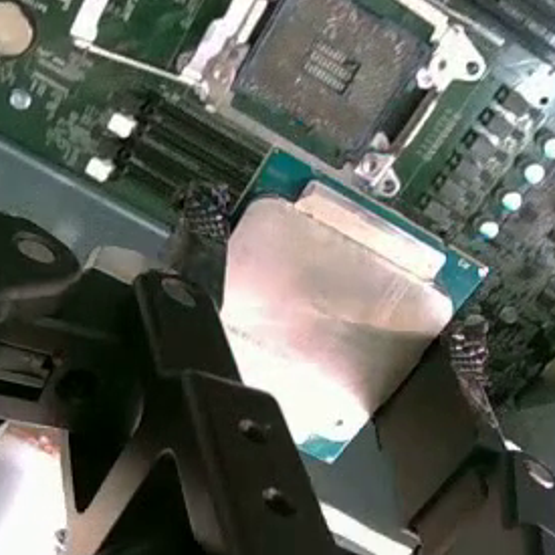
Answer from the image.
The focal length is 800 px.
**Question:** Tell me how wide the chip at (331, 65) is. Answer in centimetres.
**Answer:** 6.1 cm

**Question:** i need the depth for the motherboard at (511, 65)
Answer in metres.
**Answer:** 0.306 m

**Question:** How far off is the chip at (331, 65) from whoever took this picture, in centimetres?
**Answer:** 30.7 cm

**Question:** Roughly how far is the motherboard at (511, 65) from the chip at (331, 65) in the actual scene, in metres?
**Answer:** 0.069 m

